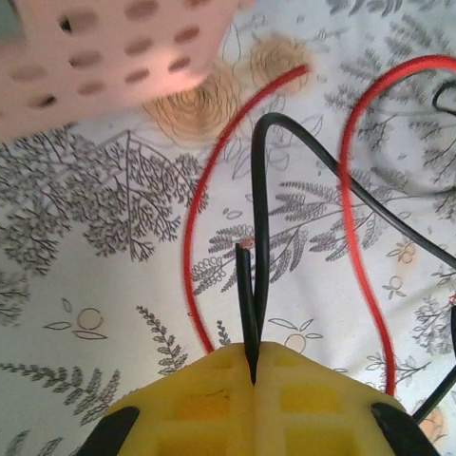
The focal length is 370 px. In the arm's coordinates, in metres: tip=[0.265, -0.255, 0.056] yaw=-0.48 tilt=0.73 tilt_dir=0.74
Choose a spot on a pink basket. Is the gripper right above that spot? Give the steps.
Pink basket: pixel (87, 59)
Going straight down, the gripper lands at: (221, 350)
Offset right in the picture ≈ -0.046 m
Offset up in the picture ≈ 0.078 m
Picture right, in the arm's axes = (cos(yaw), sin(yaw)) = (cos(-0.48), sin(-0.48)) = (0.887, -0.462)
Picture up, in the arm's axes = (-sin(yaw), cos(yaw)) = (0.462, 0.887)
Move = offset right · picture right + offset up · picture up = -0.046 · (0.887, -0.462) + 0.078 · (0.462, 0.887) = (-0.005, 0.090) m
Target = tip + move = (0.265, -0.255) + (-0.005, 0.090) = (0.260, -0.165) m
Distance to move = √((-0.005)² + 0.090²) = 0.090 m
Lined up (within 0.02 m)? 0.090 ≥ 0.02, so no
